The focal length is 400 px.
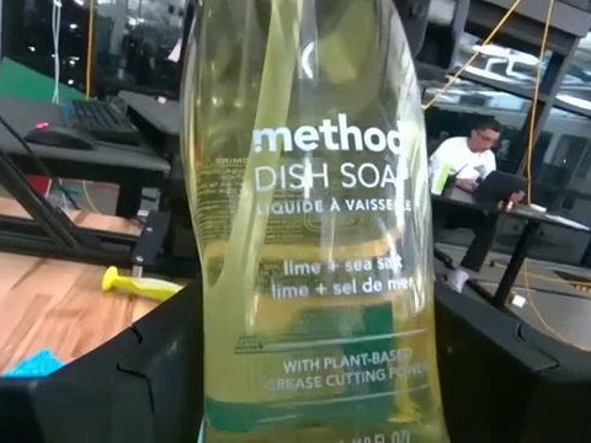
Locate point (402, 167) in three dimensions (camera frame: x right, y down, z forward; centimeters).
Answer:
(2.1, -1.1, 8.2)

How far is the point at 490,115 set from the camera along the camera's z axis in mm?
3601

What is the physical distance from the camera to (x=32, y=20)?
2668 millimetres

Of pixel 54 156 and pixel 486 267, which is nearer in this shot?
pixel 54 156

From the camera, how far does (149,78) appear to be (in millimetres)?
3002

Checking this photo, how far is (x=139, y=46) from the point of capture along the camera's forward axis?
2.909 m

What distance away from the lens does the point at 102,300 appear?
444mm

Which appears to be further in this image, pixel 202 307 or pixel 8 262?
pixel 8 262

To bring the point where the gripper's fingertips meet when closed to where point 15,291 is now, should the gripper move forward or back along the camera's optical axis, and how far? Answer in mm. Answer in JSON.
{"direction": "forward", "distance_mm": 308}

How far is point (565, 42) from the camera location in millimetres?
3552

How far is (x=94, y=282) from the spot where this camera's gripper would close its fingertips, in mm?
447

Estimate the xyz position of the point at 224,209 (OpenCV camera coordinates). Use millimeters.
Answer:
(-14, -2, 78)

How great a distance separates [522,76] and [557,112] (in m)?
0.512

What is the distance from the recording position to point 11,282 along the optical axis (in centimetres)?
42.9

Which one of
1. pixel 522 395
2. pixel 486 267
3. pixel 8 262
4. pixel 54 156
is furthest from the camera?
pixel 486 267

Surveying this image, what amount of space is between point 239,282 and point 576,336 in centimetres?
336.8

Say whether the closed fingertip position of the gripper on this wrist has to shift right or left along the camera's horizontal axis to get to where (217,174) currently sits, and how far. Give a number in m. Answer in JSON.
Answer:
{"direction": "left", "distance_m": 0.022}

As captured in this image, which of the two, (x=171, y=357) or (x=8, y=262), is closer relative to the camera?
(x=171, y=357)

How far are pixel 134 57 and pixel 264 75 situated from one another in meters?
3.316

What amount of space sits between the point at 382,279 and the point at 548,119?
445.0 centimetres

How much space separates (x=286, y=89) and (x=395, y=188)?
3.0 cm

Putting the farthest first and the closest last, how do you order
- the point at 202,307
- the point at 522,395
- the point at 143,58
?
the point at 143,58
the point at 202,307
the point at 522,395

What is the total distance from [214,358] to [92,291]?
44.7cm

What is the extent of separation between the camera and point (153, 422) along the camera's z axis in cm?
6.0

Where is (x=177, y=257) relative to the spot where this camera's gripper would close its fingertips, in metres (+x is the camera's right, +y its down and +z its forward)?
(-0.167, 0.031, 0.428)

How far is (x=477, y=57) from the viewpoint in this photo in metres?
3.442

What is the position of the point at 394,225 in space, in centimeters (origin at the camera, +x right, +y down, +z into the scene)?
(1.9, 0.1, 7.9)
